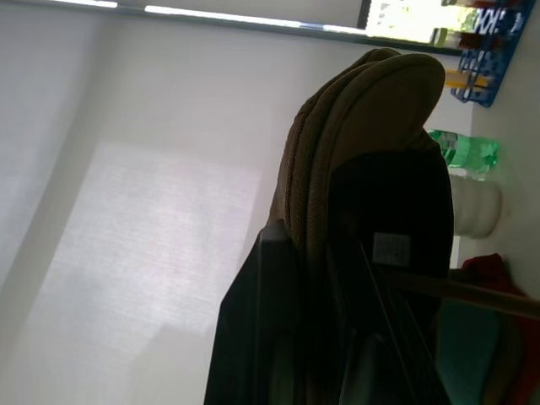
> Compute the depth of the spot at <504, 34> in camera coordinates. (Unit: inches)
Somewhere near 22.4 in.
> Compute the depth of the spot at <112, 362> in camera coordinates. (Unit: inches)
Somewhere near 31.6 in.
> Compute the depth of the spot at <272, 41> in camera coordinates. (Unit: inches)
Somewhere near 39.8 in.
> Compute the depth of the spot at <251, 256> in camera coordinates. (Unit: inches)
Somewhere near 2.9 in.
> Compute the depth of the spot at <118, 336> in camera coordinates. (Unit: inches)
Somewhere near 32.3 in.
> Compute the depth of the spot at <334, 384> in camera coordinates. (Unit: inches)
Somewhere near 2.6 in.
